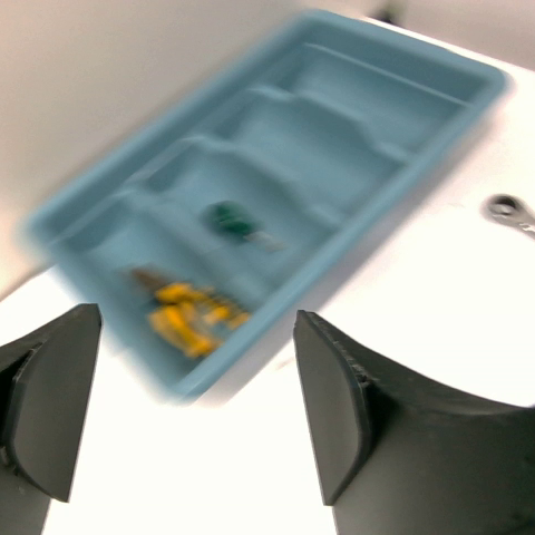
- Fingertips: closer than 80 centimetres to the green-handled screwdriver?
[A] No
[B] Yes
- B
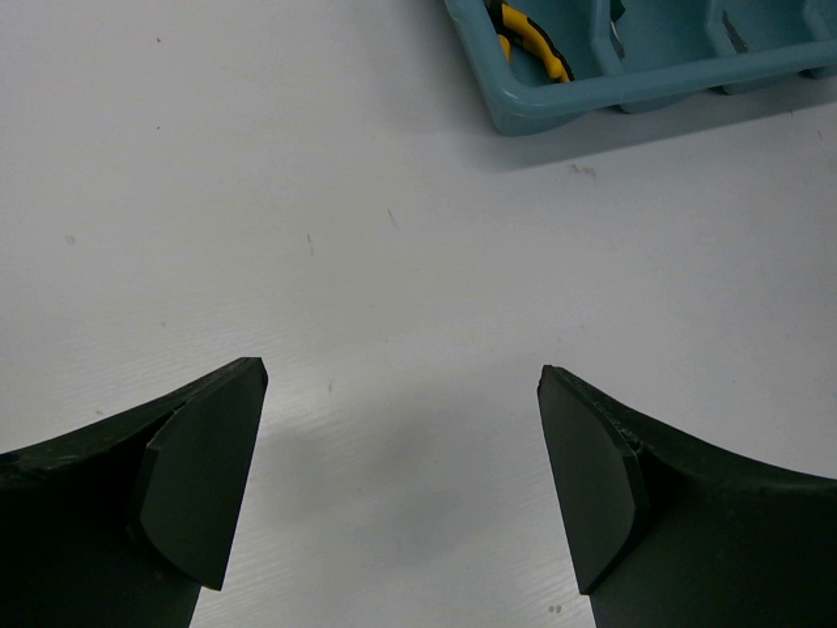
- Fingertips: closer than 20 centimetres to the pliers?
[A] No
[B] Yes
- A
